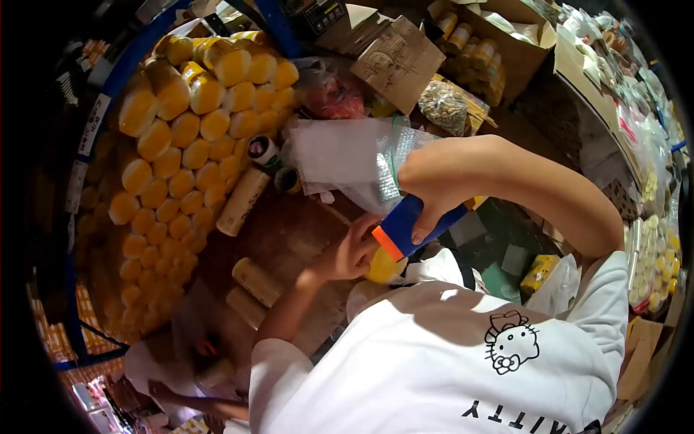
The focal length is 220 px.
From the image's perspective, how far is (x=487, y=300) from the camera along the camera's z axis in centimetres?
25.3

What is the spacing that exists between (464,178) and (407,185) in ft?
0.21

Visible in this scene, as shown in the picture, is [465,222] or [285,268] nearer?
[285,268]

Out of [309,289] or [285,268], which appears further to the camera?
[285,268]

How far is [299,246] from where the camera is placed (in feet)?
2.22

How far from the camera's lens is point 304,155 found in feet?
1.92

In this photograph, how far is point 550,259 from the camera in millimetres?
980

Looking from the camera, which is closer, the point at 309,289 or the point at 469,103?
the point at 309,289

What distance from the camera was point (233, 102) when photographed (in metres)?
0.44

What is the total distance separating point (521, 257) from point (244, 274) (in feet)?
5.25

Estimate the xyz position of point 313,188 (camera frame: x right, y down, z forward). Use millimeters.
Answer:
(-121, -83, 598)

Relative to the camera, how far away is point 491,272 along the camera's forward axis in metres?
1.22

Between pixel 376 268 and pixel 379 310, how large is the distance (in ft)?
0.24

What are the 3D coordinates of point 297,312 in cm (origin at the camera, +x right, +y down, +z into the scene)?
(-10.7, 16.3, 35.4)

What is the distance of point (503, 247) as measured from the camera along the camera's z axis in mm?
1238

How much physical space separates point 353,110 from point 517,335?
66.4 centimetres

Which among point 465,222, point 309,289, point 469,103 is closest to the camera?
point 309,289

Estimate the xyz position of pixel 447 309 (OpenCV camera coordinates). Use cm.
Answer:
(12.9, 13.0, 28.2)

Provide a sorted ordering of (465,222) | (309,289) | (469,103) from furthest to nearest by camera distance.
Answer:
1. (465,222)
2. (469,103)
3. (309,289)

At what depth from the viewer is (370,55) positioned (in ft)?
1.73

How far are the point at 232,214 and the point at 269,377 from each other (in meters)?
0.55

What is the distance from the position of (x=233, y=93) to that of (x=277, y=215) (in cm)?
40.2

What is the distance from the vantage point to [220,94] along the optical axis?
38.5 centimetres
